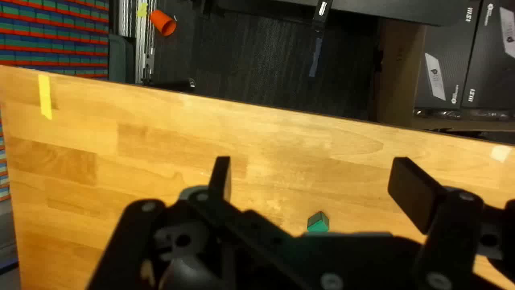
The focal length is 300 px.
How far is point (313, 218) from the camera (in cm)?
54.4
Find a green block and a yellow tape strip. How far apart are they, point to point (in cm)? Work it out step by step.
Green block: at (318, 222), depth ≈ 52.8 cm
Yellow tape strip: at (46, 97), depth ≈ 61.1 cm
Gap in the image plane ≈ 59.6 cm
Depth gap = 61.1 - 52.8 = 8.3 cm
Total distance = √(gap in the image plane² + depth gap²) = √(59.6² + 8.3²) = 60.2 cm
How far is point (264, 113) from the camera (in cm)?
52.6
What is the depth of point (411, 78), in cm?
85.6
